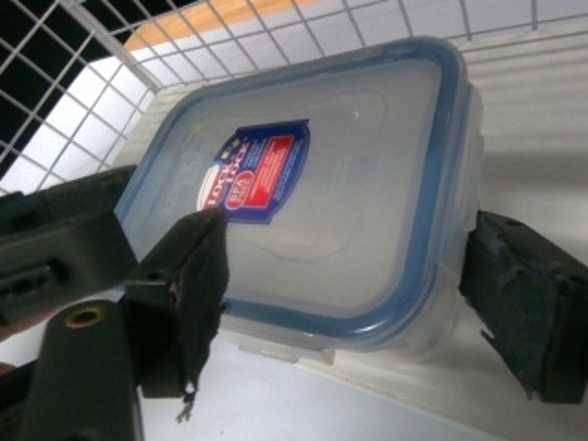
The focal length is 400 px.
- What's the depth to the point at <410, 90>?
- approximately 3.5 in
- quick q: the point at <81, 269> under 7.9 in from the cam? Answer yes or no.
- yes
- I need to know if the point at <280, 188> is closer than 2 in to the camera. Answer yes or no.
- no
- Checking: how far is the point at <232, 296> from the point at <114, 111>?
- approximately 10.9 in
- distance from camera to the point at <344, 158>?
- approximately 3.5 in
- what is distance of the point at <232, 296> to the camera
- approximately 3.6 in
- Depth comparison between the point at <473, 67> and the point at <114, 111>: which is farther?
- the point at <114, 111>
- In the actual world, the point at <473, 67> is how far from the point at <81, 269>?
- approximately 6.5 in
